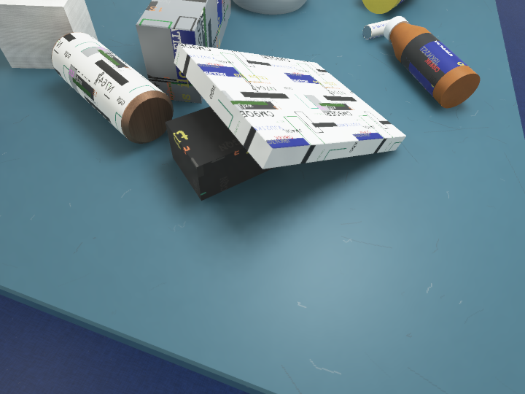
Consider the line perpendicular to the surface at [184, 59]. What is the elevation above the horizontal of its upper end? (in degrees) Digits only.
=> 21
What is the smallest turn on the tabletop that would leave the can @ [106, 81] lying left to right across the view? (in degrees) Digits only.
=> 44
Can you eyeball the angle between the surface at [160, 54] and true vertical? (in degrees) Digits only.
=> 0
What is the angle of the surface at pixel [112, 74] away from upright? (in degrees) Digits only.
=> 82
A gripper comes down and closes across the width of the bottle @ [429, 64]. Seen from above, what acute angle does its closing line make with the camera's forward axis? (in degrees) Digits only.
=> 73
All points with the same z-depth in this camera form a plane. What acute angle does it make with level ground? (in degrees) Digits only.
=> 37
